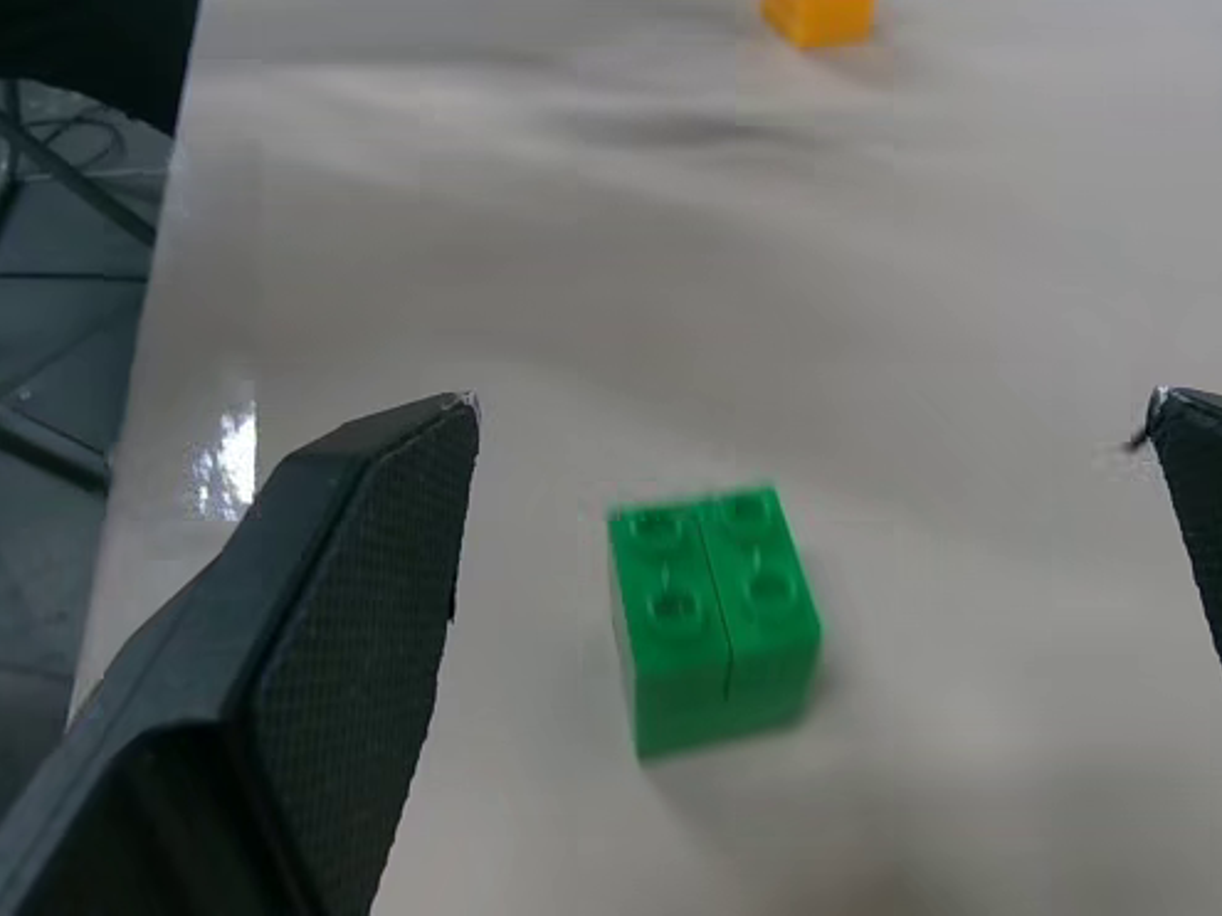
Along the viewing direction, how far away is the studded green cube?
Around 6.2 inches.
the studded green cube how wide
Around 1.2 inches.
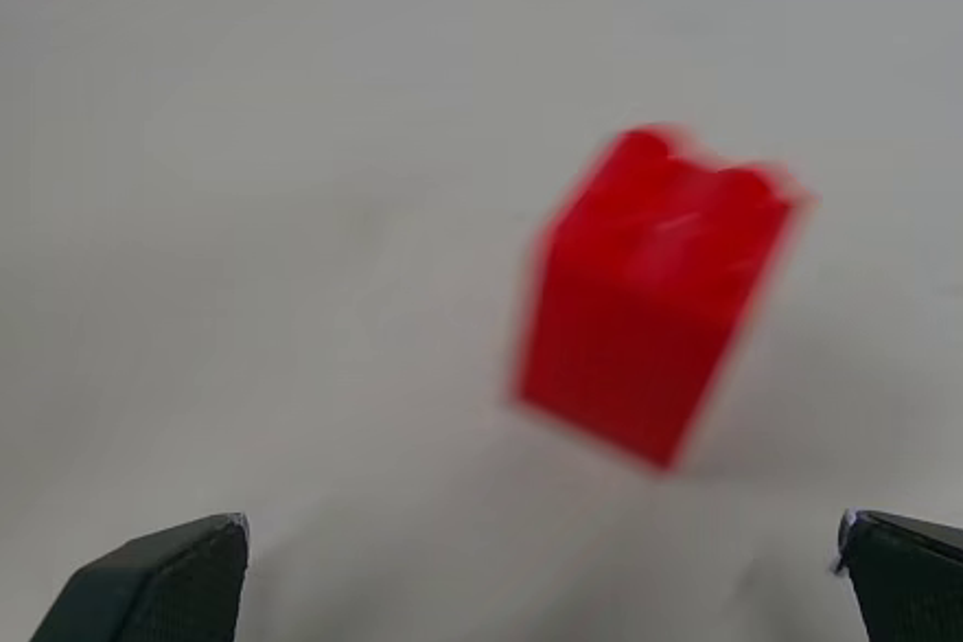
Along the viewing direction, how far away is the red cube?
Around 4.5 inches.
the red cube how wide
Around 1.1 inches.
